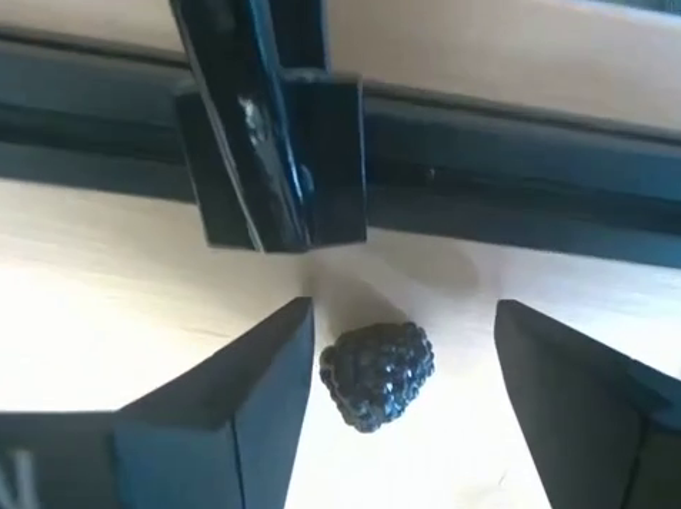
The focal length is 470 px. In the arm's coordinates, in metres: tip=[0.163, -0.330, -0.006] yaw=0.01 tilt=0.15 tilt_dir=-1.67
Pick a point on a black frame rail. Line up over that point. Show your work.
Black frame rail: at (506, 186)
Spot straight below the gripper: (407, 337)
Error right in the picture ~ 0.013 m
Error up in the picture ~ 0.043 m
Picture right, in the arm's axes = (cos(yaw), sin(yaw)) = (cos(0.01), sin(0.01)) = (1.000, 0.010)
Picture up, in the arm's axes = (-sin(yaw), cos(yaw)) = (-0.010, 1.000)
Move = error right * picture right + error up * picture up = 0.013 * (1.000, 0.010) + 0.043 * (-0.010, 1.000) = (0.013, 0.043) m
Goal = tip + move = (0.163, -0.330) + (0.013, 0.043) = (0.176, -0.287) m
Distance to move = sqrt(0.013**2 + 0.043**2) = 0.045 m
Lined up to begin with (within 0.02 m)? 0.045 >= 0.02, so no
